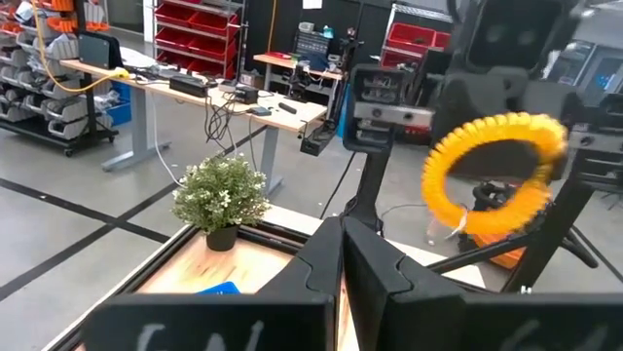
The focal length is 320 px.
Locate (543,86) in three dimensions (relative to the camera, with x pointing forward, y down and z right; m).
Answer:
(0.170, -0.050, 0.126)

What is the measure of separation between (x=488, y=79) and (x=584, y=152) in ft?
0.280

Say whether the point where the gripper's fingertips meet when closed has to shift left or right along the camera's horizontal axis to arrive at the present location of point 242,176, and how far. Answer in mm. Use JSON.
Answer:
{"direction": "left", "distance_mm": 161}

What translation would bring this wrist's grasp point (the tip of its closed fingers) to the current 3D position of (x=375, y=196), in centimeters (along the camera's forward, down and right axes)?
(55.4, 1.9, 11.9)

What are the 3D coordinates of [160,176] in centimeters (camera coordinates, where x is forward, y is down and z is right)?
(267.3, -1.1, -131.1)

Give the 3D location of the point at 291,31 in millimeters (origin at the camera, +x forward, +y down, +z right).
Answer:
(4976, -2320, -356)

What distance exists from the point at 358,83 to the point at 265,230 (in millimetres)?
659

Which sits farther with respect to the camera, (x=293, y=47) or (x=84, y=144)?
(x=293, y=47)

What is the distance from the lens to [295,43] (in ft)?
16.399

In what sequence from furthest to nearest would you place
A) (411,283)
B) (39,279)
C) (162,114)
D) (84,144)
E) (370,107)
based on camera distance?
(162,114) → (84,144) → (39,279) → (370,107) → (411,283)

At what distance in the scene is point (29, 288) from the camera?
1512 millimetres

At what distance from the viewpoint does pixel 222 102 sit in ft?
6.781

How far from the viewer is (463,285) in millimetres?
761

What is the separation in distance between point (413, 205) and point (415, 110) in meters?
3.025

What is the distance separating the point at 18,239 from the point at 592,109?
96.72 inches

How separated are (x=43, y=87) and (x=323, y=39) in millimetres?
3641

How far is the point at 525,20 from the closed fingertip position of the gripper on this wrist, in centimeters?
18.1

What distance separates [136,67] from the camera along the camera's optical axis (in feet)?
7.575

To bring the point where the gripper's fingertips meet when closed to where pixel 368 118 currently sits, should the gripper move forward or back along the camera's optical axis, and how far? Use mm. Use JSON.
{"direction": "forward", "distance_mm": 100}

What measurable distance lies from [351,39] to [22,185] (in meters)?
4.165

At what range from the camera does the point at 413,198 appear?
10.497 feet

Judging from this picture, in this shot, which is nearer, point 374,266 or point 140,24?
point 374,266

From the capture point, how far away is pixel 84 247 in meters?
1.805

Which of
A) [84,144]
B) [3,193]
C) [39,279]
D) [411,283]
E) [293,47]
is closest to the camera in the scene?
[411,283]

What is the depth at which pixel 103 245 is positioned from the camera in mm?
1851

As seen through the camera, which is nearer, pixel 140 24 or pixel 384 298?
pixel 384 298

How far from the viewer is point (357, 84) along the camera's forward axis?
0.209 metres
